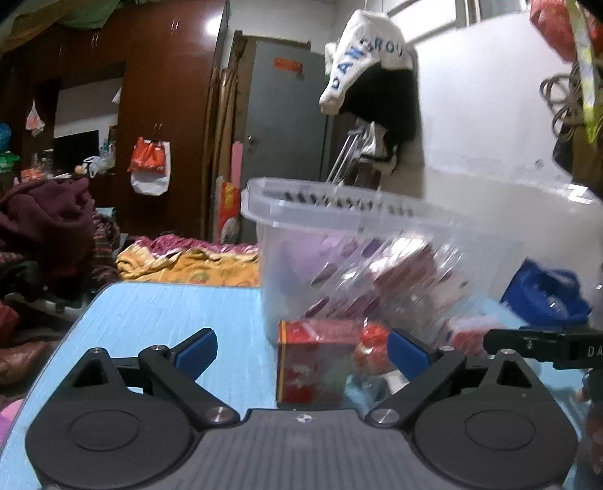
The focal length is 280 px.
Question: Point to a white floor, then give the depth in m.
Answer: no white floor in this image

Question: Based on this photo, what's the distance between pixel (x=205, y=236) and pixel (x=112, y=200)?
Answer: approximately 0.91m

Question: Where in the image do you see a red rectangular carton, and how far from the camera (in m)?
Answer: (x=314, y=364), 0.16m

Question: For this image, determine the depth of pixel (x=116, y=118).
Answer: approximately 2.02m

